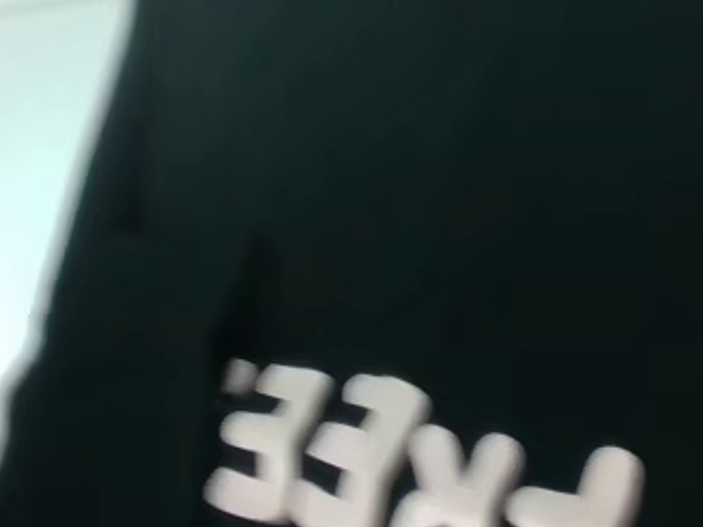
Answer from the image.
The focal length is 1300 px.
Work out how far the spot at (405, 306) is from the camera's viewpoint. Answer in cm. approximately 42.3cm
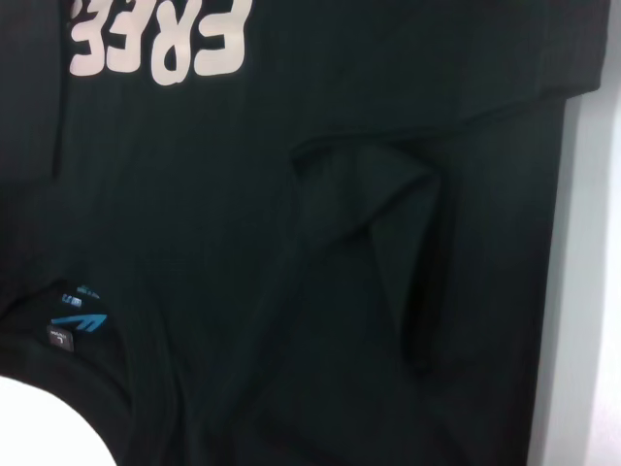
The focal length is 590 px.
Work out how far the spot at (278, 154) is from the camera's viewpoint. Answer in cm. approximately 27.4cm
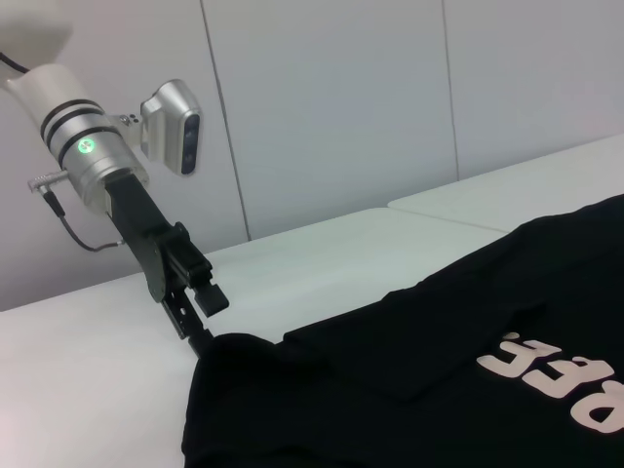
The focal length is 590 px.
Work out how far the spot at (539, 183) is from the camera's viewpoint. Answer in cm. approximately 90.0cm
